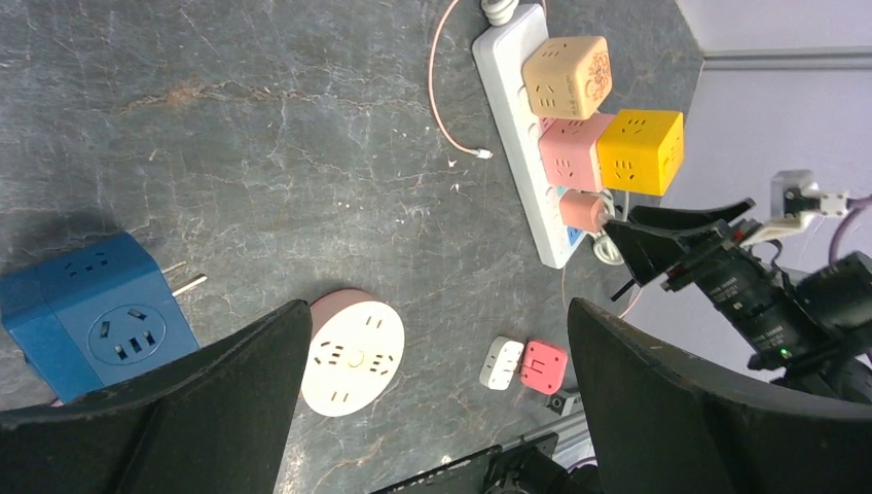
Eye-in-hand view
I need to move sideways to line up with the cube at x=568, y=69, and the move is 11.0 cm right.
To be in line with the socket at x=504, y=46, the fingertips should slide 5.7 cm right.
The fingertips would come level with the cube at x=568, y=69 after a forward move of 27.5 cm.
